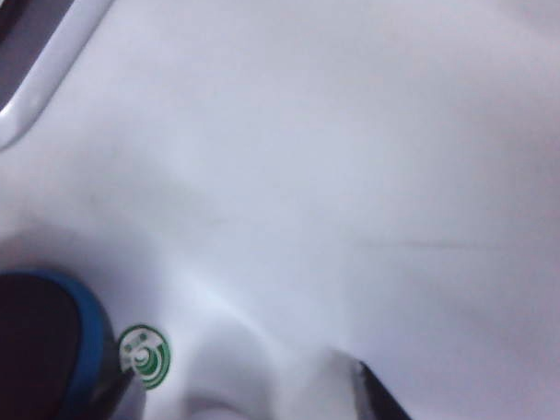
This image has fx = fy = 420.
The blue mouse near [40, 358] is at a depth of 0.098 m.
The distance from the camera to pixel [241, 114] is 0.115 m.
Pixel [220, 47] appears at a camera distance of 0.117 m.
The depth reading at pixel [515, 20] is 0.100 m.
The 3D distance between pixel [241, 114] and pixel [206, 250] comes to 0.038 m.
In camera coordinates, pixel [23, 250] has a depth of 0.128 m.
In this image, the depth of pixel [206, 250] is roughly 0.115 m.
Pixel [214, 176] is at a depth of 0.116 m.
